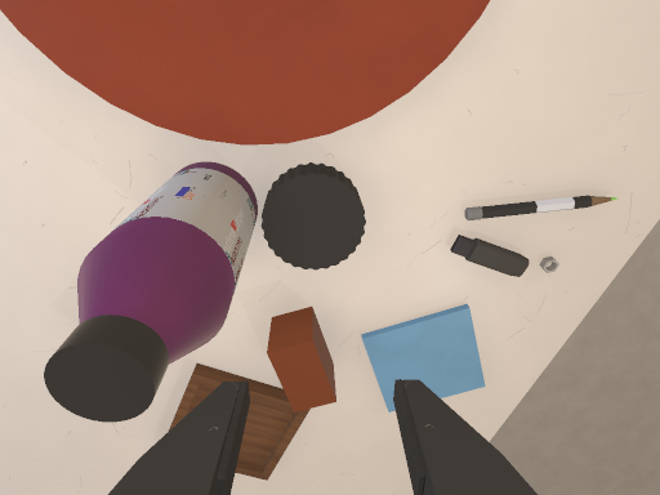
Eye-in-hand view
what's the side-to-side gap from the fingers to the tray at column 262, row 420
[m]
0.050 meters to the left

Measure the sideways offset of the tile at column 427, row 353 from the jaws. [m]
0.078 meters to the right

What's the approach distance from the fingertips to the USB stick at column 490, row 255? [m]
About 0.155 meters

